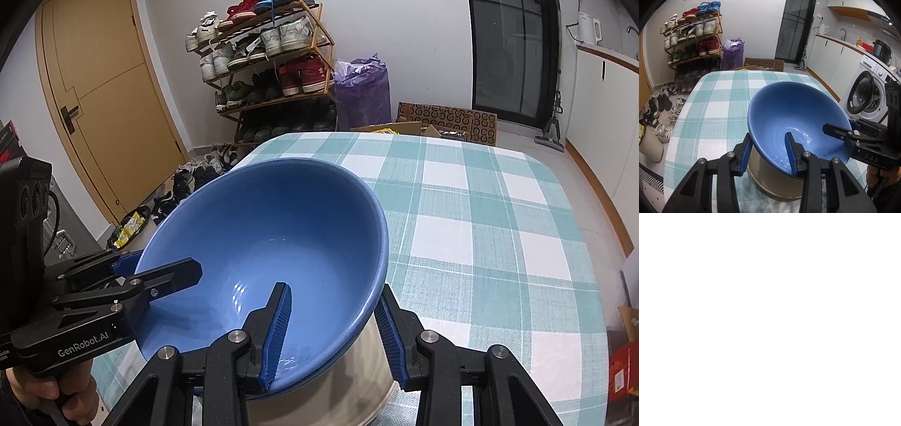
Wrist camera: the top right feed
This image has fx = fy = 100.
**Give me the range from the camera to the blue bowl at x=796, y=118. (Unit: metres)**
about 0.205 m

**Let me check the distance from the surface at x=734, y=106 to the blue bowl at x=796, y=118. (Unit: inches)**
about 7.9 in

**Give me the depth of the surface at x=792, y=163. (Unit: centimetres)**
about 7.8 cm

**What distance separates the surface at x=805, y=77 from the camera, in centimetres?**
about 57.1 cm

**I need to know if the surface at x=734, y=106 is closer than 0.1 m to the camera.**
no

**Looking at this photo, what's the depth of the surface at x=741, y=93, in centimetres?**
about 36.4 cm

